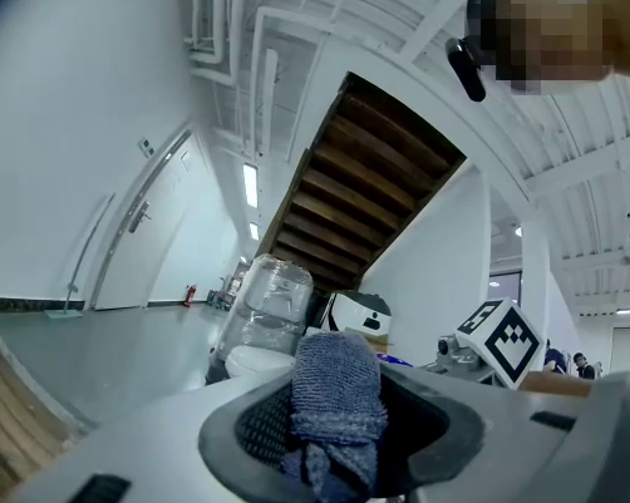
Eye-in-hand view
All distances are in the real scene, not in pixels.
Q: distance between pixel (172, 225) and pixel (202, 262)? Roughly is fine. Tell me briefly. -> Somewhere around 1.6 meters.
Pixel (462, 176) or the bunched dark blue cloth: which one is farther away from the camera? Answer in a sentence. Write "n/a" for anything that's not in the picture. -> Pixel (462, 176) is more distant.
